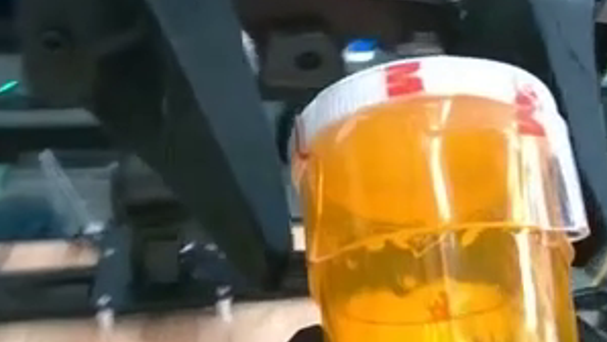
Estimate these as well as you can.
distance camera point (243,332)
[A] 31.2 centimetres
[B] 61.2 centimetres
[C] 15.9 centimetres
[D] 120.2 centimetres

[B] 61.2 centimetres

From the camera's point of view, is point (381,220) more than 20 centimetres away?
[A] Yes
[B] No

[B] No

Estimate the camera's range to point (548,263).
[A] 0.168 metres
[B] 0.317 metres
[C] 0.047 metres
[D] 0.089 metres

[D] 0.089 metres

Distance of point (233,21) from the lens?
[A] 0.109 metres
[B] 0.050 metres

[A] 0.109 metres

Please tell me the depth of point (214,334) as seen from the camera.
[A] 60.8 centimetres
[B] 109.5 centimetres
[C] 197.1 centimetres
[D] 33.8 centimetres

[A] 60.8 centimetres

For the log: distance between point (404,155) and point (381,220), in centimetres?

1.0 centimetres

